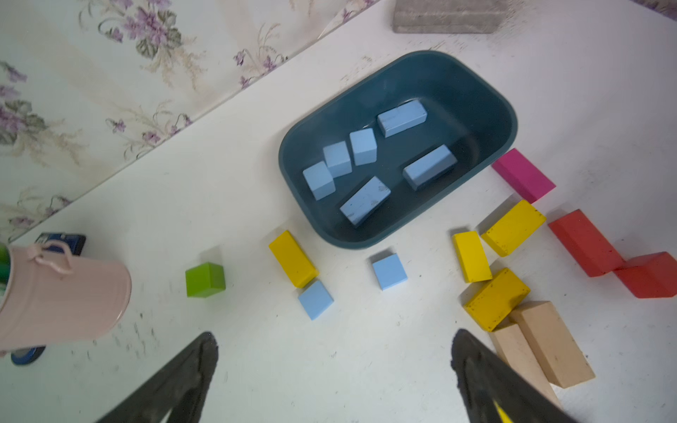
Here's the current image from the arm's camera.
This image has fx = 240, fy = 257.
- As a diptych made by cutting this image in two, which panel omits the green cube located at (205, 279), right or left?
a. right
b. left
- a
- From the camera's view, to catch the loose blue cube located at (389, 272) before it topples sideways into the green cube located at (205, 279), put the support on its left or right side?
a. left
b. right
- a
